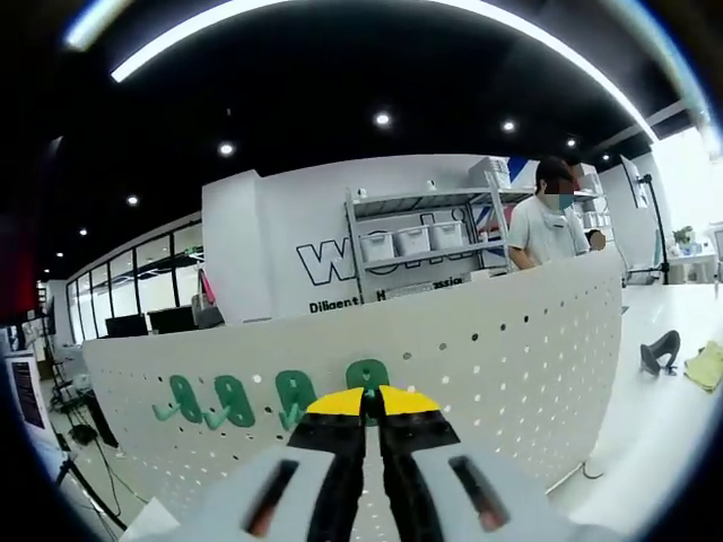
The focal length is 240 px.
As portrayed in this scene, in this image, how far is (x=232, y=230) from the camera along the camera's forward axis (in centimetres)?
222.1

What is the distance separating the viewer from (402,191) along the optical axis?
265.4 centimetres

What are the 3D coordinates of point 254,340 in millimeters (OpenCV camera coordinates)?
(-73, 42, 141)

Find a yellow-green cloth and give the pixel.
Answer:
(707, 367)

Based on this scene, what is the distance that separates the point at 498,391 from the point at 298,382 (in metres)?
0.154

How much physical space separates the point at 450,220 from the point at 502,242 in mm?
794

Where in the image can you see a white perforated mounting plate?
(486,350)

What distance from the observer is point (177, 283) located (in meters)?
2.762

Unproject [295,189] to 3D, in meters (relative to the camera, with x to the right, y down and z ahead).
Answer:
(-0.811, -0.998, 2.531)

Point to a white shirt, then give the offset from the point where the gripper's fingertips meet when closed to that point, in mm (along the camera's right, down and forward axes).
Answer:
(548, 220), offset (1179, -408, 1055)

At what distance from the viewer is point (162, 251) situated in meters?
2.750

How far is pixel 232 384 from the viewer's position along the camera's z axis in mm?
138

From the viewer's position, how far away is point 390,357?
0.485 feet

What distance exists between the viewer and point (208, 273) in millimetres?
2171

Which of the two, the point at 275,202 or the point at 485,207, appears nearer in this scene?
the point at 275,202

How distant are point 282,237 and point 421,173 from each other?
182.2 cm

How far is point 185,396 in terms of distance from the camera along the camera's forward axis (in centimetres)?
13.4

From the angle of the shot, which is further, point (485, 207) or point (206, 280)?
point (485, 207)

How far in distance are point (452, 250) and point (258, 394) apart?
2.100 metres
